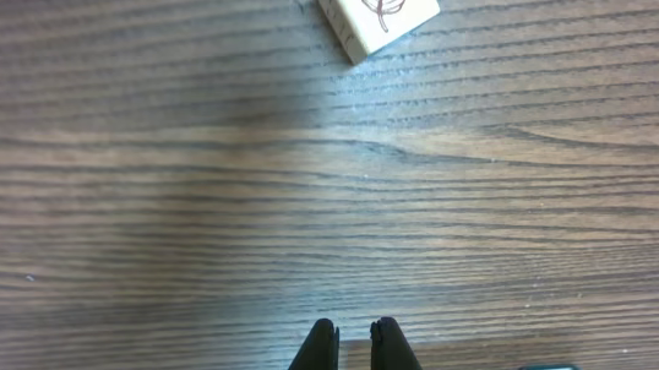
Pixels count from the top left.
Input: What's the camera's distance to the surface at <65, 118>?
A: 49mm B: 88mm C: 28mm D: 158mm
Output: D
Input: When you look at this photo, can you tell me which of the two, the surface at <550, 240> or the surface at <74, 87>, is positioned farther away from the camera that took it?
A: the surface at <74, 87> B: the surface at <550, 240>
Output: B
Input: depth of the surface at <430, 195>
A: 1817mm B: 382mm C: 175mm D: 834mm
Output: C
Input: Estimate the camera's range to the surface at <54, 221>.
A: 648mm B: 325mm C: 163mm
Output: C
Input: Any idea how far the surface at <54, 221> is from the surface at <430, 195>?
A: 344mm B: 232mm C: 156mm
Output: C
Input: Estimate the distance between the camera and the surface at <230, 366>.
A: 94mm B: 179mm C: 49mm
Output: B
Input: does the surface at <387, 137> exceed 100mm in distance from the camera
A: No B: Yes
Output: B
